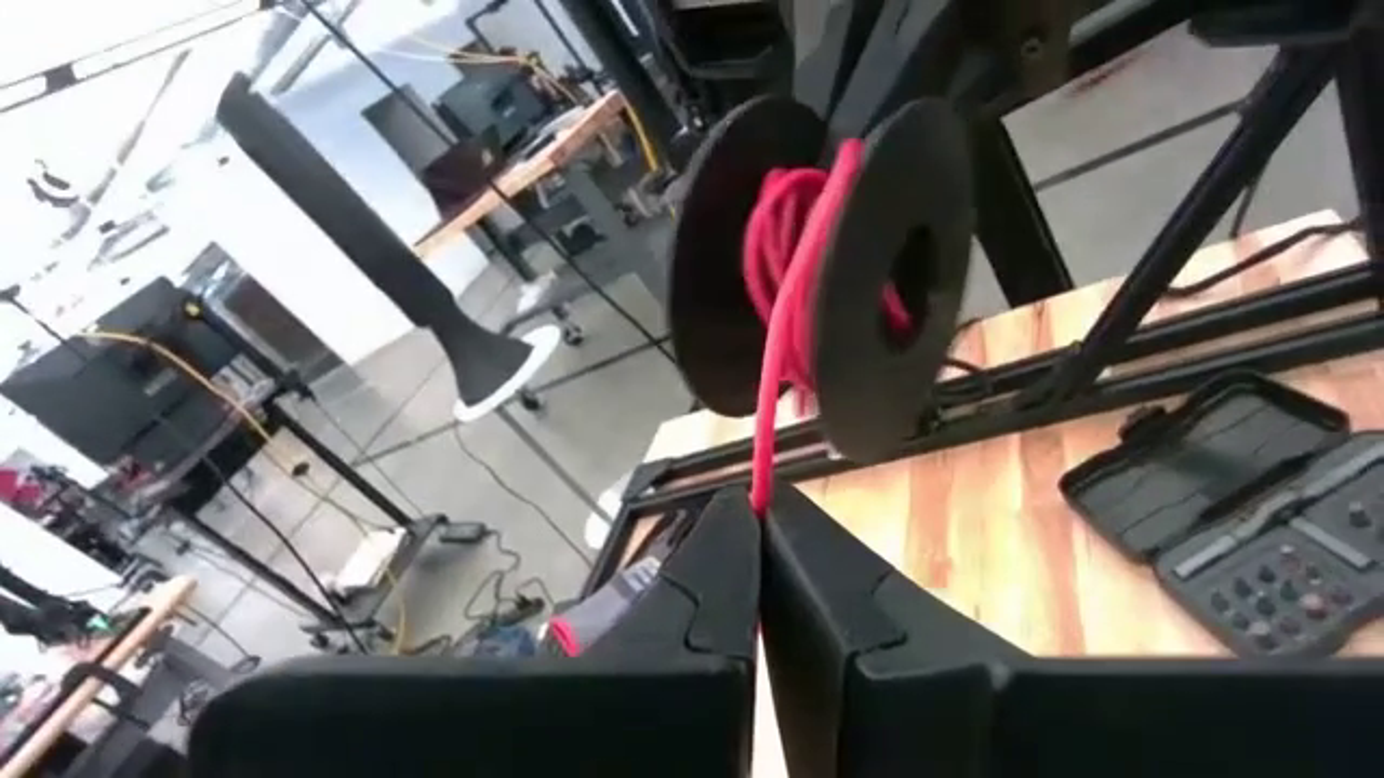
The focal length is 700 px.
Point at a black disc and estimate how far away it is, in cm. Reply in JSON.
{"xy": [766, 137], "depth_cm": 13.9}
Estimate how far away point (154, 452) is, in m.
2.44
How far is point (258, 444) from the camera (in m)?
2.75
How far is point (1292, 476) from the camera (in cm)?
43.6
